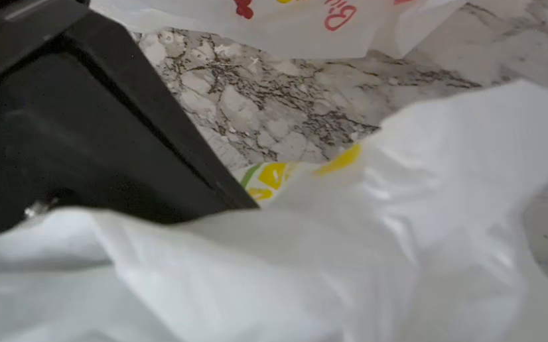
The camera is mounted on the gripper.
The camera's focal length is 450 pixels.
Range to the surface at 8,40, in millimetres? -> 75 mm.
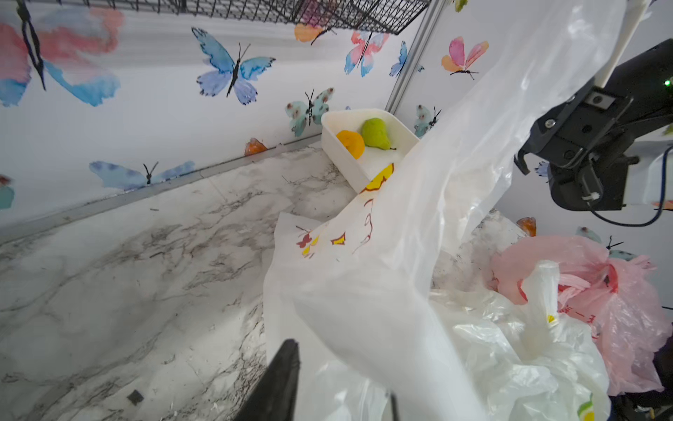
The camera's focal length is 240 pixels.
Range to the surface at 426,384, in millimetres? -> 71 mm.
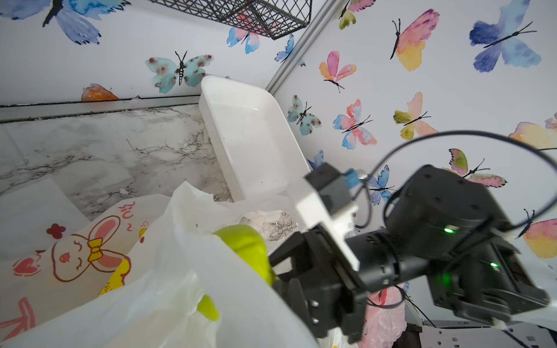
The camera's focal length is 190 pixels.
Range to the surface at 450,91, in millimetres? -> 499 mm.
